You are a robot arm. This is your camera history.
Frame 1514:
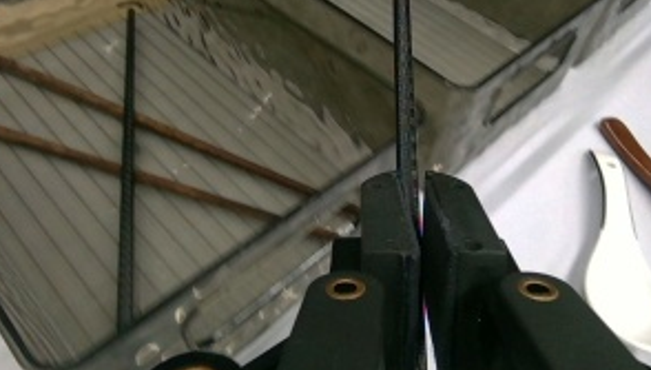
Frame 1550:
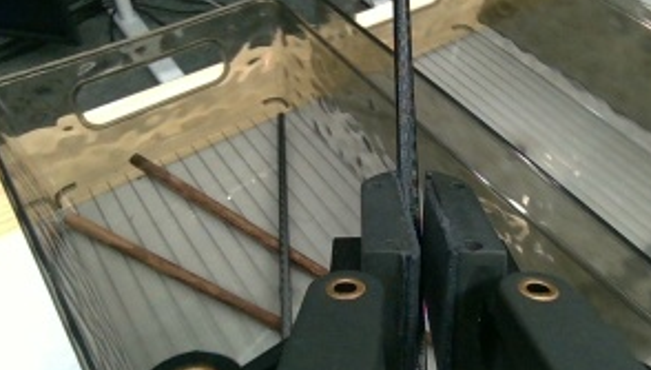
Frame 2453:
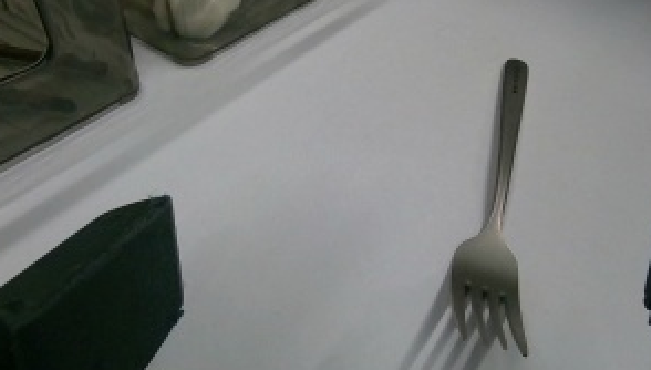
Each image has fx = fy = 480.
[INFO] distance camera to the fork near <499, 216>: 17.9 cm
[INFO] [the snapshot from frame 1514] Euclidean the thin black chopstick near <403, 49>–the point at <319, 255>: 11.3 cm
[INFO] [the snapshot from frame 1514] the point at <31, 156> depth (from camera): 26.2 cm
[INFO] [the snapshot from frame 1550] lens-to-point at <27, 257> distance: 25.5 cm
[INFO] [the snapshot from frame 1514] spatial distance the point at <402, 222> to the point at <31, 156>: 24.1 cm
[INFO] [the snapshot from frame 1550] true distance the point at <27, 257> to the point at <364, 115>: 18.5 cm
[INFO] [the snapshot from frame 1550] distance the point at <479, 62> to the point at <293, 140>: 16.1 cm
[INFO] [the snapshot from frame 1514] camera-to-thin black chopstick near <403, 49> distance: 11.6 cm
